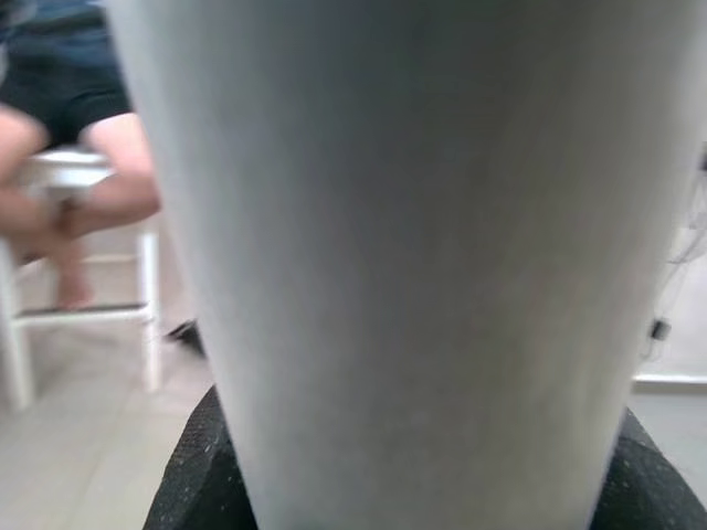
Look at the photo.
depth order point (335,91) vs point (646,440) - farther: point (646,440)
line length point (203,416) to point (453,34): 0.063 metres
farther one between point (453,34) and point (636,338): point (636,338)
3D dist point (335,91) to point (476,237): 0.021 metres
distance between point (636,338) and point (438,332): 0.031 metres
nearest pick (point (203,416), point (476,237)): point (476,237)
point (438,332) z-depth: 0.052 metres
